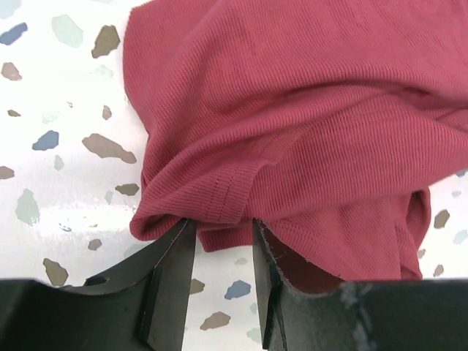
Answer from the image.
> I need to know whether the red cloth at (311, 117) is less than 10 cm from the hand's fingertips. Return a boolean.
true
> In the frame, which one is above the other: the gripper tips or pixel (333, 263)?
the gripper tips
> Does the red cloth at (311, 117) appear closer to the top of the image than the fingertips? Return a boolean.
true
